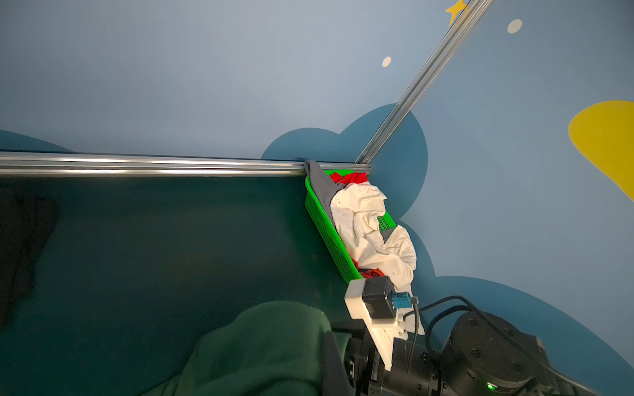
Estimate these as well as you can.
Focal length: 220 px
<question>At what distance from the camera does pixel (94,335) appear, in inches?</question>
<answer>14.2</answer>
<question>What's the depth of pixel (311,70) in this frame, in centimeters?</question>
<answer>50.7</answer>
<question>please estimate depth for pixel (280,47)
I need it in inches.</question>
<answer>17.4</answer>
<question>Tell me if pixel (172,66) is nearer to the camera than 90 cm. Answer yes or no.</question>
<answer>yes</answer>
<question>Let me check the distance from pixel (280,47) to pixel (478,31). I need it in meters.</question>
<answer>0.514</answer>
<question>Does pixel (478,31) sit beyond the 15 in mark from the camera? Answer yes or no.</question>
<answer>yes</answer>
